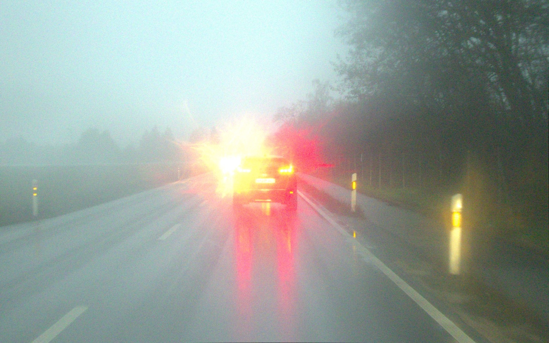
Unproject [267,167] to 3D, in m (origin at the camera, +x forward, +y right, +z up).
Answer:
(25.50, -0.14, 0.01)

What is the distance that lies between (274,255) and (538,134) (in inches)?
370

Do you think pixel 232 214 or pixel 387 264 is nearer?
pixel 387 264

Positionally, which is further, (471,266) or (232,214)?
(232,214)

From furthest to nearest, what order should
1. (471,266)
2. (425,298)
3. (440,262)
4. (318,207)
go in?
(318,207) → (471,266) → (440,262) → (425,298)

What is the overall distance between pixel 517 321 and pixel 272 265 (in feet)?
51.8

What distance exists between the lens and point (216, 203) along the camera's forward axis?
25.5m

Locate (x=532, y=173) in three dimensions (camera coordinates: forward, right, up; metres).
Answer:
(28.05, 7.44, -0.16)

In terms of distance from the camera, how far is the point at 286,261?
2555 cm

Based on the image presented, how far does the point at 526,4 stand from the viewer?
21.2 m

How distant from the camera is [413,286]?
11.4 m

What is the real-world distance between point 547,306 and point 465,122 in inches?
834

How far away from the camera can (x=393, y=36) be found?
27827 millimetres

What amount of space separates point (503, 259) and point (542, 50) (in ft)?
44.6

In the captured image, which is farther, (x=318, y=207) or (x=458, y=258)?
(x=318, y=207)

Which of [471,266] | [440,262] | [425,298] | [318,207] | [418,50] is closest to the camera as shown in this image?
[425,298]

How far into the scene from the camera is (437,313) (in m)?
9.52

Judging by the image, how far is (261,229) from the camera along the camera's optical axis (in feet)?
83.7

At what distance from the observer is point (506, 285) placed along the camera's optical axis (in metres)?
11.1

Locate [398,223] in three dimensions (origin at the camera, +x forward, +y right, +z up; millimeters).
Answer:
(13031, 1669, -727)

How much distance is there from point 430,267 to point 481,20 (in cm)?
1259

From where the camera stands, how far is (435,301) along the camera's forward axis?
10087mm

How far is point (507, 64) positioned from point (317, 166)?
18.8 ft
